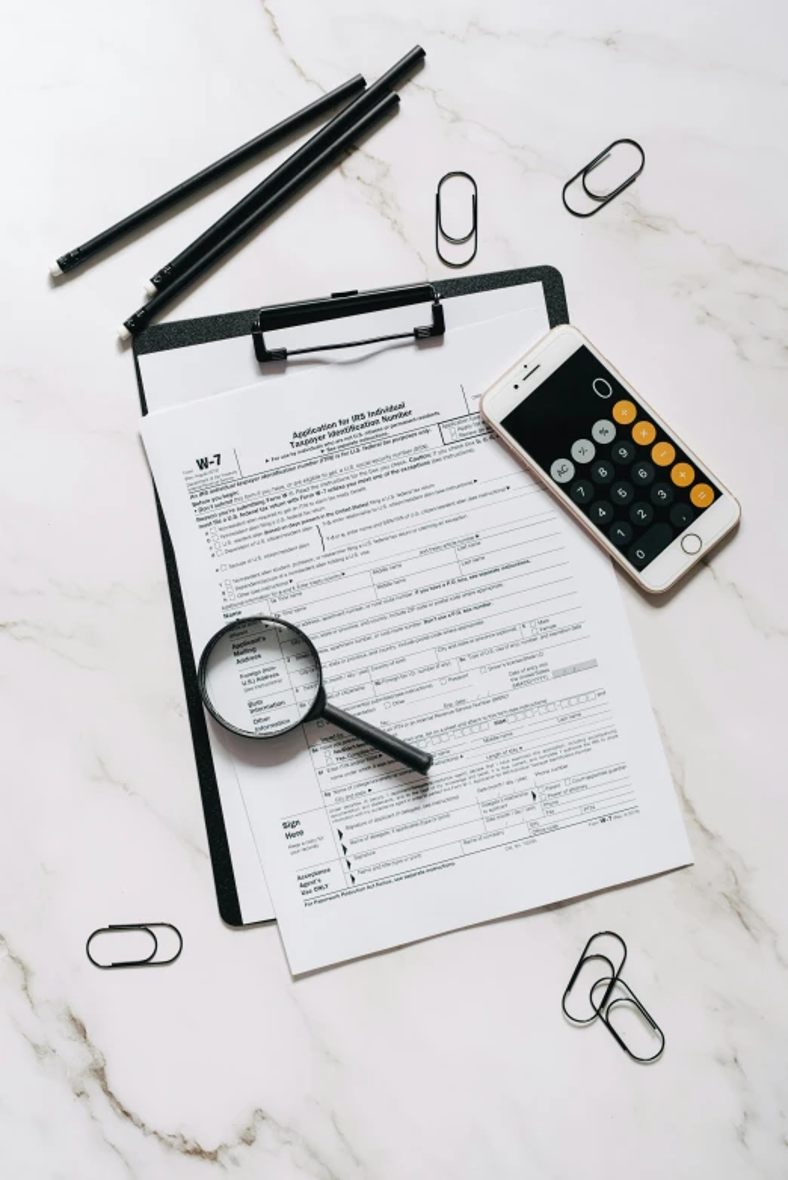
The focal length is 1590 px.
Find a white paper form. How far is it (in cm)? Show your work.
Location: (418, 652)
Opposite edges: (305, 376), (523, 906)
Size in pixels = sqrt((523 - 305)^2 + (906 - 376)^2) = 573 px
Real size ≈ 28.5 cm
Distance from the camera = focal length * real size / size in pixels = 1590 * 28.5 / 573 = 79.1 cm
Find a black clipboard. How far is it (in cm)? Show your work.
Location: (184, 646)
Opposite edges: (221, 913), (370, 293)
Size in pixels = sqrt((370 - 221)^2 + (913 - 293)^2) = 638 px
Real size ≈ 31.7 cm
Distance from the camera = focal length * real size / size in pixels = 1590 * 31.7 / 638 = 79.0 cm
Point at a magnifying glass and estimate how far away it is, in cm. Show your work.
Location: (280, 687)
Opposite edges: (204, 651), (430, 765)
Size in pixels = sqrt((430 - 204)^2 + (765 - 651)^2) = 253 px
Real size ≈ 12.5 cm
Distance from the camera = focal length * real size / size in pixels = 1590 * 12.5 / 253 = 78.6 cm
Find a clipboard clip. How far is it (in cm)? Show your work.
Location: (340, 313)
Opposite edges: (252, 331), (441, 304)
Size in pixels = sqrt((441 - 252)^2 + (331 - 304)^2) = 191 px
Real size ≈ 9.4 cm
Distance from the camera = focal length * real size / size in pixels = 1590 * 9.4 / 191 = 78.3 cm
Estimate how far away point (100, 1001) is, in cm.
79.2
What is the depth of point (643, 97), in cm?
79.4
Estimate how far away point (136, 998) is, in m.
0.792
